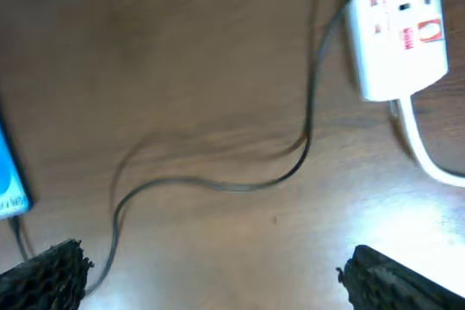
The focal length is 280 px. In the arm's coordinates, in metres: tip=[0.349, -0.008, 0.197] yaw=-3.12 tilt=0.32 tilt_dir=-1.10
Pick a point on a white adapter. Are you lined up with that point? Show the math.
White adapter: pixel (396, 26)
Spot straight below the gripper: (247, 159)
Gap right in the picture ≈ 0.124 m
Gap up in the picture ≈ 0.122 m
Picture right, in the arm's axes = (cos(yaw), sin(yaw)) = (cos(-3.12), sin(-3.12)) = (-1.000, -0.022)
Picture up, in the arm's axes = (-sin(yaw), cos(yaw)) = (0.022, -1.000)
Move = gap right × picture right + gap up × picture up = 0.124 × (-1.000, -0.022) + 0.122 × (0.022, -1.000) = (-0.121, -0.125) m
New position = tip + move = (0.349, -0.008) + (-0.121, -0.125) = (0.228, -0.133) m
Length of the move = √((-0.121)² + (-0.125)²) = 0.174 m
Lined up (within 0.02 m)? 0.174 ≥ 0.02, so no
